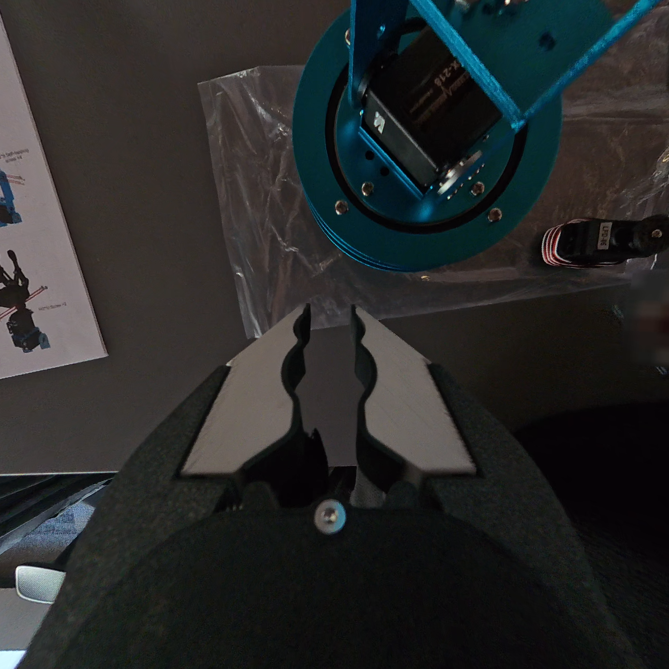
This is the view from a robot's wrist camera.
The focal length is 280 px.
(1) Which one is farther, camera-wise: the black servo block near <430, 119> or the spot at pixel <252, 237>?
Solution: the spot at pixel <252, 237>
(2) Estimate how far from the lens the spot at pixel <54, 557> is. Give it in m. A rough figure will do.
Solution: 1.49 metres
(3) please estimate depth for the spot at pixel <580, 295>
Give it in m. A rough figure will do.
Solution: 0.21 metres
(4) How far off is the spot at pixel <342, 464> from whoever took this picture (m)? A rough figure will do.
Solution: 0.23 metres
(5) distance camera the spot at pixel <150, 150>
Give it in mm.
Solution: 200 millimetres
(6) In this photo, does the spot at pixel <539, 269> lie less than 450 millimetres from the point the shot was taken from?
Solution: yes
